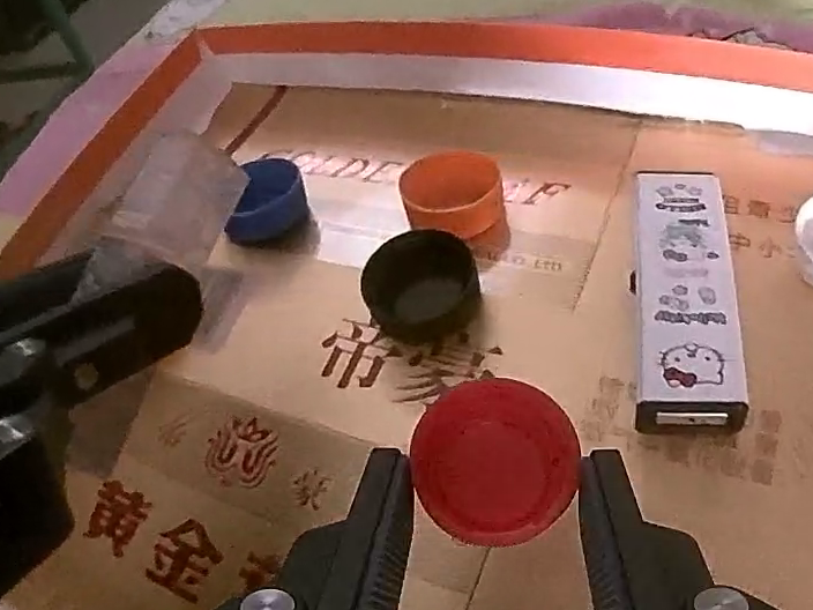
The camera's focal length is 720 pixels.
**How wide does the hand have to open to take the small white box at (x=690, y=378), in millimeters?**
24 millimeters

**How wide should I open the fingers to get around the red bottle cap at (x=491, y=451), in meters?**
0.031 meters

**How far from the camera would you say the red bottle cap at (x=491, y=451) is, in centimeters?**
12.6 centimeters

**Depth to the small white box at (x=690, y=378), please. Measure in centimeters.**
15.0 centimeters

